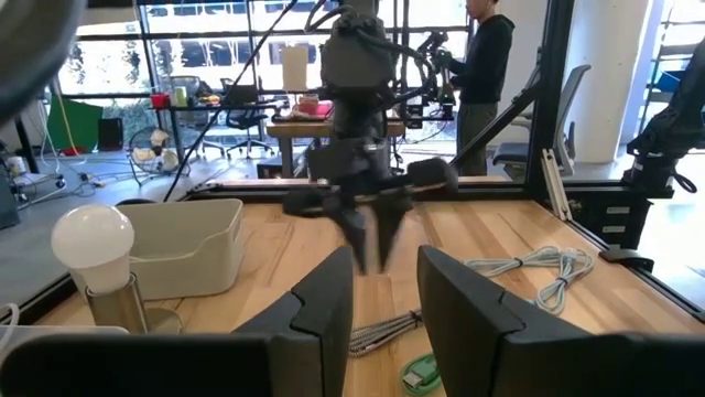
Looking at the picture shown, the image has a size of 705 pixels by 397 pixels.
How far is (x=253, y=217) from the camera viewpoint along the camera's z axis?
67.5 cm

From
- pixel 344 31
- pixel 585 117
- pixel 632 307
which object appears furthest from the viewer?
pixel 585 117

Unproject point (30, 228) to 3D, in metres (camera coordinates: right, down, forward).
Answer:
(-2.489, 0.205, 2.706)

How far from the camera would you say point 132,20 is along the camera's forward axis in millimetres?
3653

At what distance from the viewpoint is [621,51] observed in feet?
10.97

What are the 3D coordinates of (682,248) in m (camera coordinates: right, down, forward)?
(2.037, 0.290, 2.196)

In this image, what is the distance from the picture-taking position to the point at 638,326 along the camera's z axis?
0.36 meters

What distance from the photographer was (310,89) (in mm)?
2022

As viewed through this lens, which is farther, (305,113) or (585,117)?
(585,117)

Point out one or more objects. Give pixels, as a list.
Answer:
- table [430, 245]

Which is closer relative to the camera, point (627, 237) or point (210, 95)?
point (627, 237)

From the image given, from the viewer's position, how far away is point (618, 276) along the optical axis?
453mm

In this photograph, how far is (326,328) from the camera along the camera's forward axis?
2.43 inches

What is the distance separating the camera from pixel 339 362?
0.08m

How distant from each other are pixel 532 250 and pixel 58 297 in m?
0.63

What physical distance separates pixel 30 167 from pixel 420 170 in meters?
4.55

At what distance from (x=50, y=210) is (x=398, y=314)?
3816 mm

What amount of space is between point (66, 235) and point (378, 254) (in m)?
0.27
